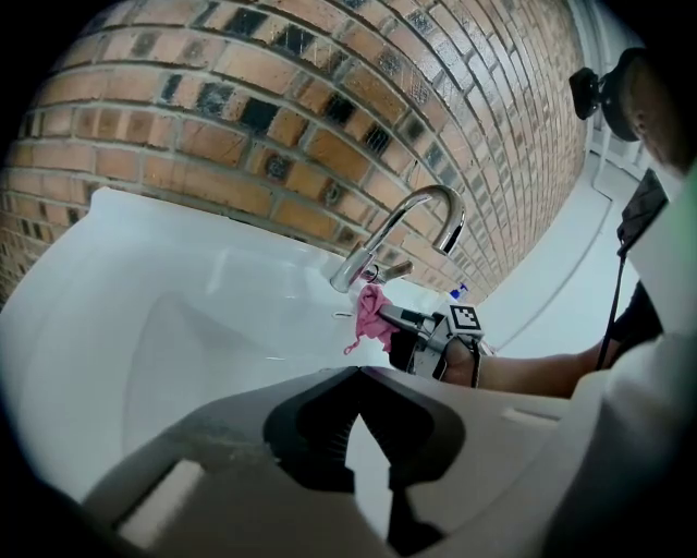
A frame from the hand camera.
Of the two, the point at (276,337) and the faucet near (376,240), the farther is the faucet near (376,240).
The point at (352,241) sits 14.3 in from the camera.
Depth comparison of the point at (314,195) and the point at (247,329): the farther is the point at (314,195).
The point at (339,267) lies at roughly 14.5 in from the camera.
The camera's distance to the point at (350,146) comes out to 8.7 in.
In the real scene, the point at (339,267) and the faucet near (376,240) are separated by 4.6 in, point to point.
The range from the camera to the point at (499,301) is 39.1 in.
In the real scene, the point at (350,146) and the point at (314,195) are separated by 4.0 in, point to point.
